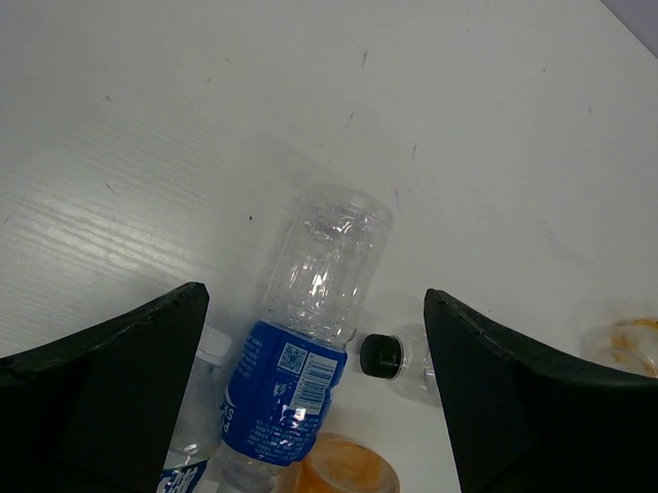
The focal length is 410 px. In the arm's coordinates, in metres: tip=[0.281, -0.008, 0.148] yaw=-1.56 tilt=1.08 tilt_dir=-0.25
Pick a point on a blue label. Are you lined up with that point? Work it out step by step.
Blue label: at (278, 397)
Spot straight below the gripper: (230, 299)
Gap right in the image ≈ 0.015 m
Gap up in the image ≈ -0.054 m
Image right, in the arm's axes = (cos(yaw), sin(yaw)) = (cos(-1.56), sin(-1.56)) = (0.011, -1.000)
Image up, in the arm's axes = (-sin(yaw), cos(yaw)) = (1.000, 0.011)
Move = gap right × image right + gap up × image up = 0.015 × (0.011, -1.000) + (-0.054) × (1.000, 0.011) = (-0.054, -0.016) m
Goal = tip + move = (0.281, -0.008) + (-0.054, -0.016) = (0.227, -0.024) m
Distance to move = √((-0.054)² + (-0.016)²) = 0.056 m
Lined up (within 0.02 m)? 0.056 ≥ 0.02, so no
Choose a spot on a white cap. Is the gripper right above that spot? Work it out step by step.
White cap: at (216, 343)
Spot straight below the gripper: (230, 299)
Gap right in the image ≈ -0.016 m
Gap up in the image ≈ -0.026 m
Image right, in the arm's axes = (cos(yaw), sin(yaw)) = (cos(-1.56), sin(-1.56)) = (0.011, -1.000)
Image up, in the arm's axes = (-sin(yaw), cos(yaw)) = (1.000, 0.011)
Move = gap right × image right + gap up × image up = -0.016 × (0.011, -1.000) + (-0.026) × (1.000, 0.011) = (-0.026, 0.016) m
Goal = tip + move = (0.281, -0.008) + (-0.026, 0.016) = (0.255, 0.008) m
Distance to move = √((-0.026)² + 0.016²) = 0.031 m
Lined up (within 0.02 m)? 0.031 ≥ 0.02, so no
